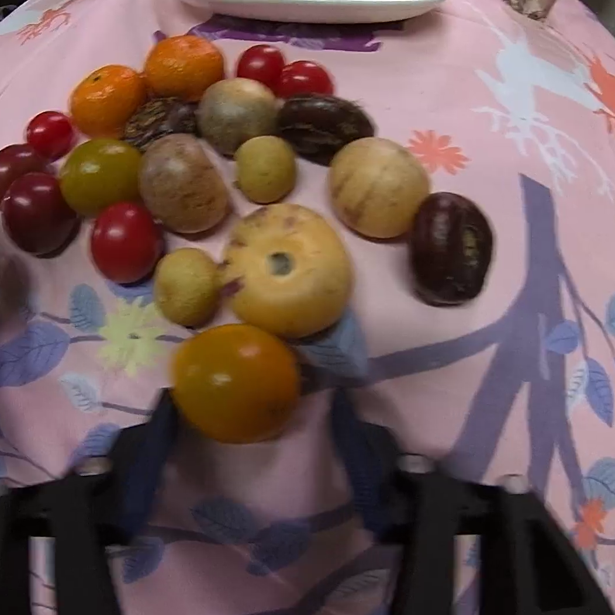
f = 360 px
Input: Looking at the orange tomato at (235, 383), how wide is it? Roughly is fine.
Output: 4 centimetres
